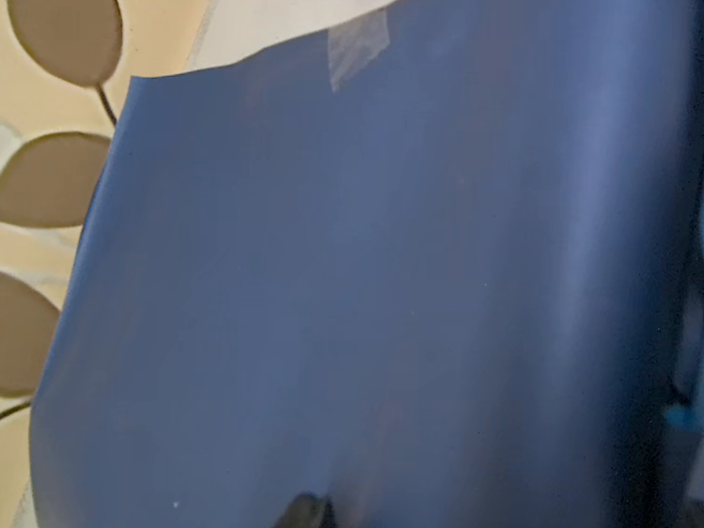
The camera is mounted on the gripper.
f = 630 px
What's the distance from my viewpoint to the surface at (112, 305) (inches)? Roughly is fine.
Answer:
Close to 8 in.
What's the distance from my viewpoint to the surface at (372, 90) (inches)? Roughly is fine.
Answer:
Close to 5 in.
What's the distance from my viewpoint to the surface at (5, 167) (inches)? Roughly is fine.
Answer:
Close to 20 in.
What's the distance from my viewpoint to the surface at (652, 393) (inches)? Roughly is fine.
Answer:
Close to 3 in.
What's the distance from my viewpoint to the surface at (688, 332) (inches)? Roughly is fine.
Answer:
Close to 3 in.
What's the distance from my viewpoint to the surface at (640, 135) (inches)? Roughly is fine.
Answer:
Close to 3 in.
